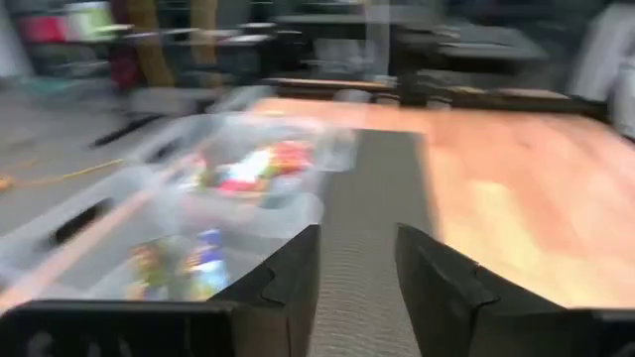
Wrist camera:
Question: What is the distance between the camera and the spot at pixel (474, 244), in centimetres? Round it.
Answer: 33 cm

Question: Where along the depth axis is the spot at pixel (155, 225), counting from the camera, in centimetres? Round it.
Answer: 35 cm

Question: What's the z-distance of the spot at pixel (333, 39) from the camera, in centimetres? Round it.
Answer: 103 cm

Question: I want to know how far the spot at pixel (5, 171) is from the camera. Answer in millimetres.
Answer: 2255 mm

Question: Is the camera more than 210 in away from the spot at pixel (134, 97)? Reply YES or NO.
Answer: NO

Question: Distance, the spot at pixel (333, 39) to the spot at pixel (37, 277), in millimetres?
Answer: 970 mm

